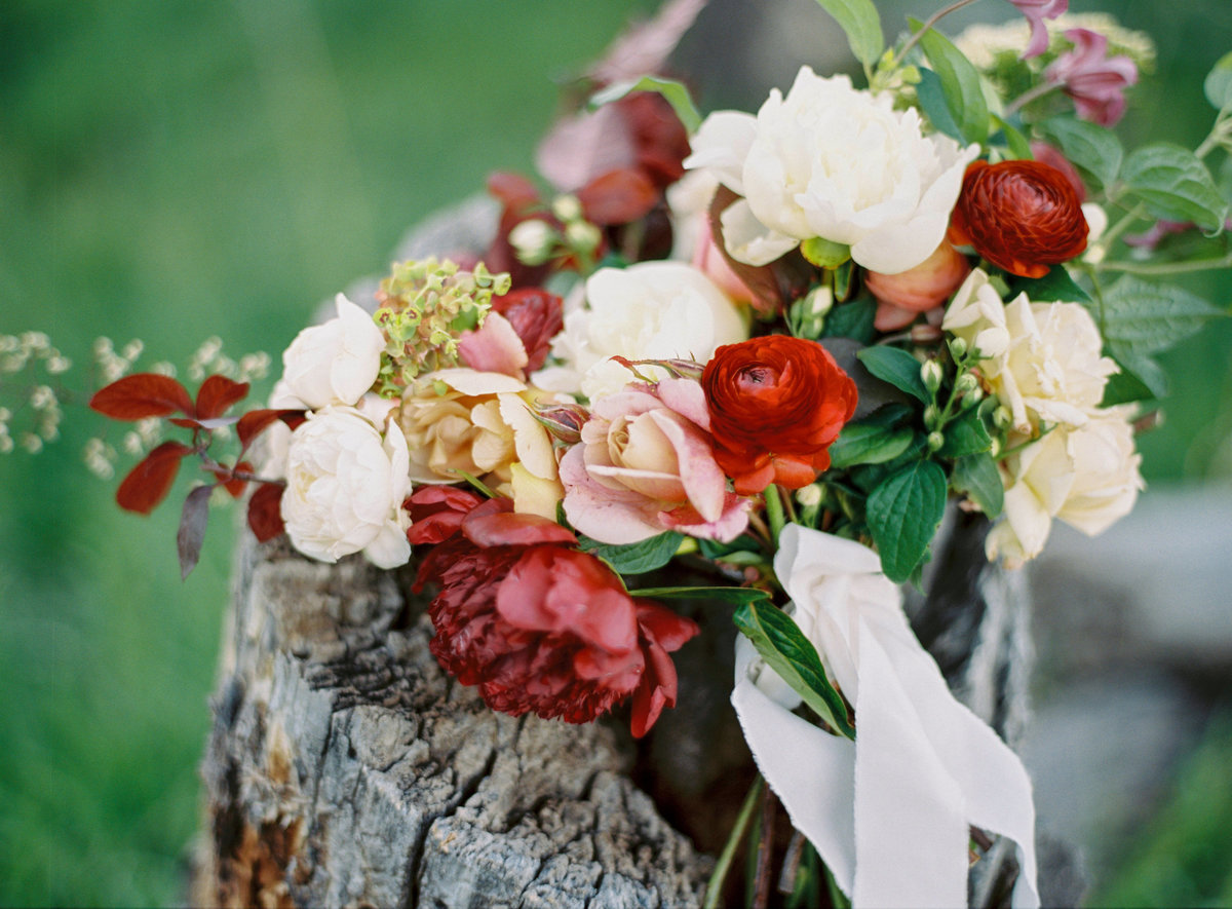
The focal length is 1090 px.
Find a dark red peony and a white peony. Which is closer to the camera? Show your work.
Dark red peony: pixel (547, 622), depth ~ 39.4 cm
White peony: pixel (833, 175), depth ~ 44.1 cm
Comparison: 39.4 < 44.1
Answer: dark red peony
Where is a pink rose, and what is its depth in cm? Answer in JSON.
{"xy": [649, 469], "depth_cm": 39.6}
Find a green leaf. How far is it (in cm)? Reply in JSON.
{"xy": [793, 659], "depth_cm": 46.5}
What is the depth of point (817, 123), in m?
0.448
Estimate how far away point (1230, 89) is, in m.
0.521
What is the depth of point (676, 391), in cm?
39.3
